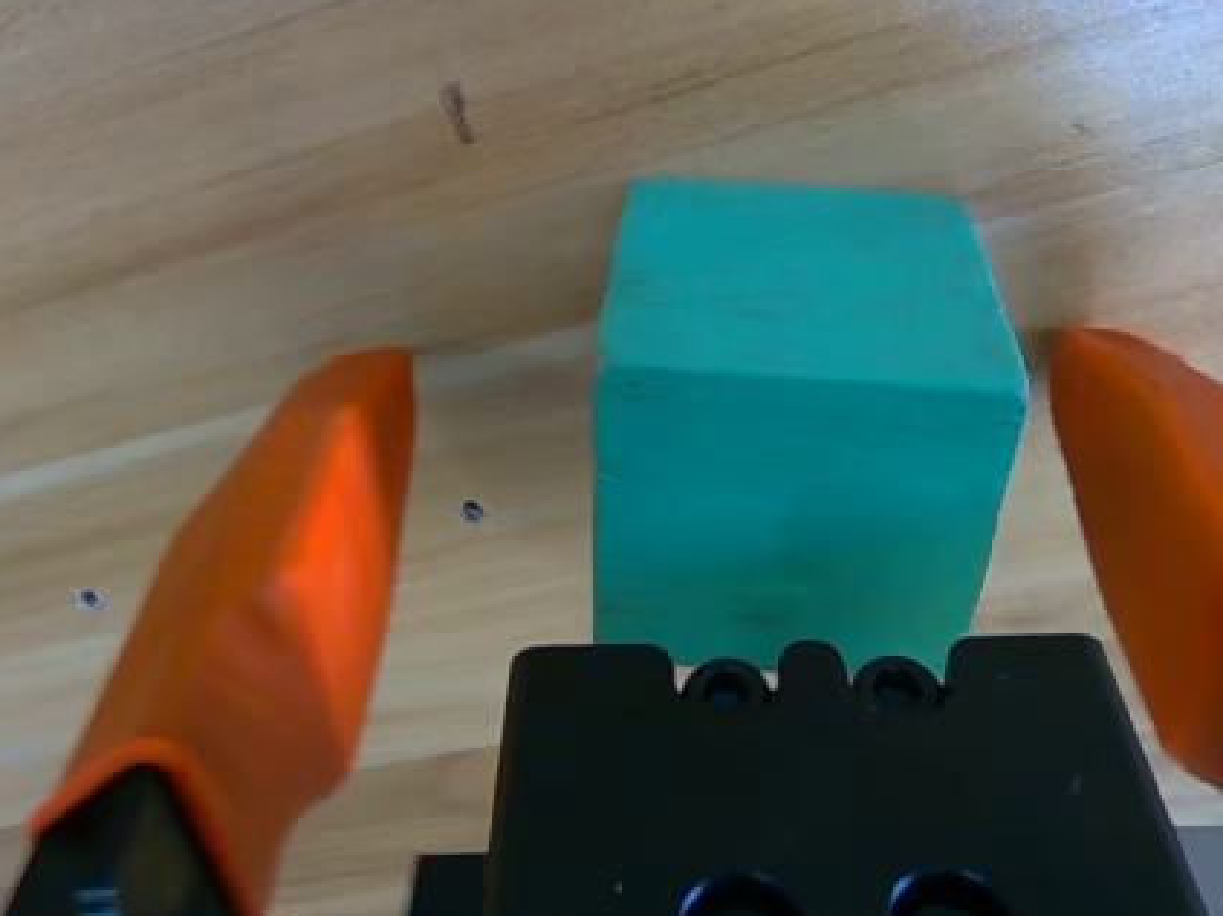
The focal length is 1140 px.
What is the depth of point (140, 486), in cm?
17.2
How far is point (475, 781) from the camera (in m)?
0.21
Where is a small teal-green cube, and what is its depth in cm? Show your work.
Position in the image: (813, 379)
Edges: (598, 418), (1019, 438)
Span in pixels = sqrt((1019 - 598)^2 + (438 - 418)^2) = 421 px
Physical span ≈ 3.9 cm
Distance from the camera = focal length * physical span / span in pixels = 1140 * 3.9 / 421 = 10.6 cm
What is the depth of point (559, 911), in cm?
6.3
